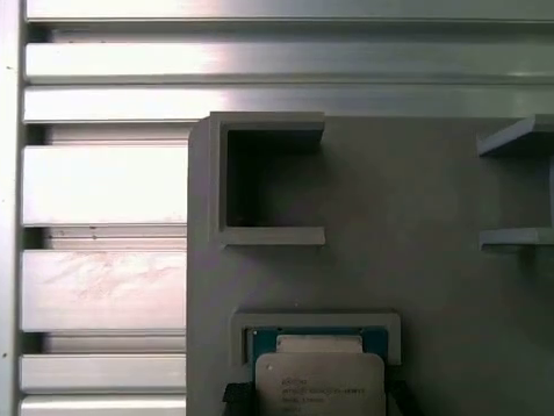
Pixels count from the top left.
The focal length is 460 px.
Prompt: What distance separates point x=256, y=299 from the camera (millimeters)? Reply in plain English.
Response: Its depth is about 167 mm.

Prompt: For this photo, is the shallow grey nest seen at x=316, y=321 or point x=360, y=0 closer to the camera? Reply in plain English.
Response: The shallow grey nest seen at x=316, y=321, I think.

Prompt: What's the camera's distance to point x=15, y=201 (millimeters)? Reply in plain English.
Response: It's about 177 mm away.

